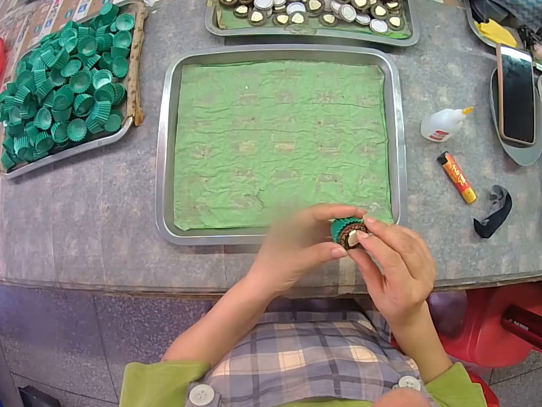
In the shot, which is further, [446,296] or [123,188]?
[446,296]

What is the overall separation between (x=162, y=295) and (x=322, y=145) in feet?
0.975

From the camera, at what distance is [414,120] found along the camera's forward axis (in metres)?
0.376

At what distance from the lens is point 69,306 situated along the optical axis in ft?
3.789

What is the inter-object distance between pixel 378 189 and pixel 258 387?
0.272m

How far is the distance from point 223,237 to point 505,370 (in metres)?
1.473

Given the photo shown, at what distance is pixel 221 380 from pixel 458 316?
79.3 centimetres

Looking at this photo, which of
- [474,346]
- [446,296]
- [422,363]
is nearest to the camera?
[422,363]

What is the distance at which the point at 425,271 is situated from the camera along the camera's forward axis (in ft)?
0.811

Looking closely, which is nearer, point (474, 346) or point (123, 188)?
point (123, 188)

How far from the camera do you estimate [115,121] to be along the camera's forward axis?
37.3 centimetres

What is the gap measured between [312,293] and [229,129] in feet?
0.783

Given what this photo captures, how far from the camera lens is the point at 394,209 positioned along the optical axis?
0.358 metres

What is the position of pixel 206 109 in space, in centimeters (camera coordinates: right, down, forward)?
(-8.9, -12.7, 39.2)

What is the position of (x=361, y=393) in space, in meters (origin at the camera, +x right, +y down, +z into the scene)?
(0.078, 0.169, 0.224)

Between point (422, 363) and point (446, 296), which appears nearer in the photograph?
point (422, 363)

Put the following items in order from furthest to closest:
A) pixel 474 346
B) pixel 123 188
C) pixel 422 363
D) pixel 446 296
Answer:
pixel 446 296 → pixel 474 346 → pixel 123 188 → pixel 422 363

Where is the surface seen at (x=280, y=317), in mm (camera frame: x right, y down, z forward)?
(11, 165, 425)

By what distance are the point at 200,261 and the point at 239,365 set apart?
0.494ft

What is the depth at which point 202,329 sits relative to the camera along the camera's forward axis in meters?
0.333

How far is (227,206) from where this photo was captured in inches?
14.99

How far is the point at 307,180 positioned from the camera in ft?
1.245

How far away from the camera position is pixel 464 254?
0.358 m
